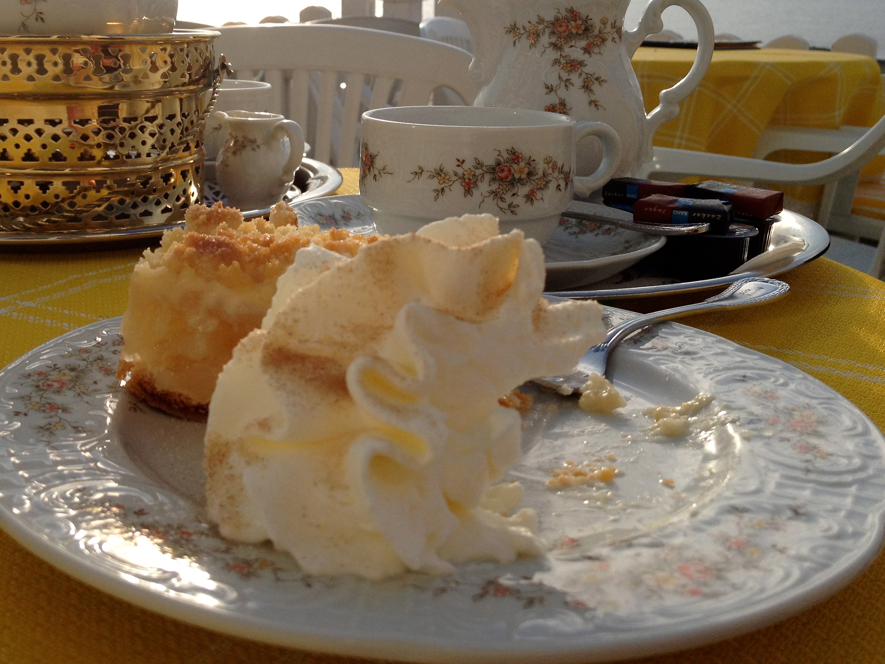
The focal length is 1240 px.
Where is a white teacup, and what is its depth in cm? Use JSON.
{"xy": [477, 164], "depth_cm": 55.8}
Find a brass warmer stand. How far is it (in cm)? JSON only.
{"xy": [66, 128], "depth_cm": 59.5}
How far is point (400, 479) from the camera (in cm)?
34.8
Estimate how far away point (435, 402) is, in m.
0.353
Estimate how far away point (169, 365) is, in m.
0.425
